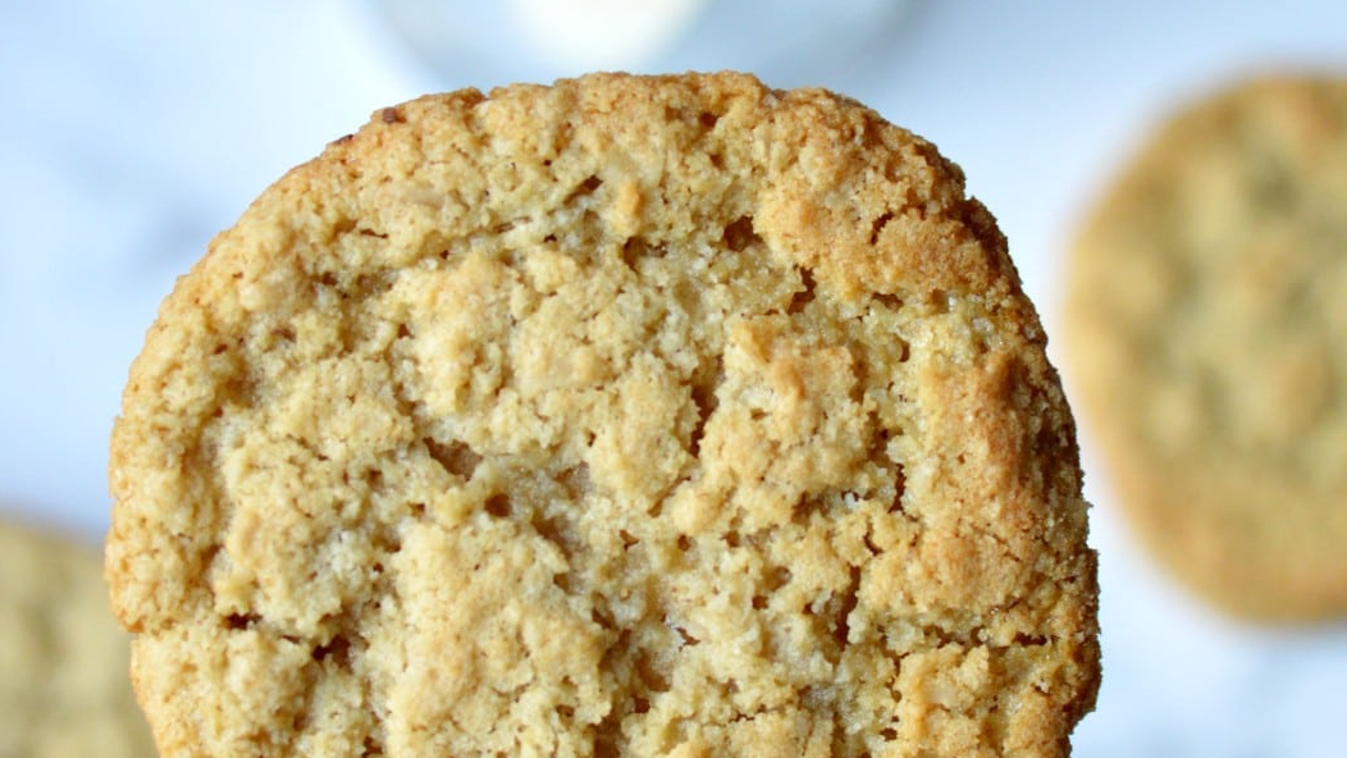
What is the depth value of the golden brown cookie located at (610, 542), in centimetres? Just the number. 25.5
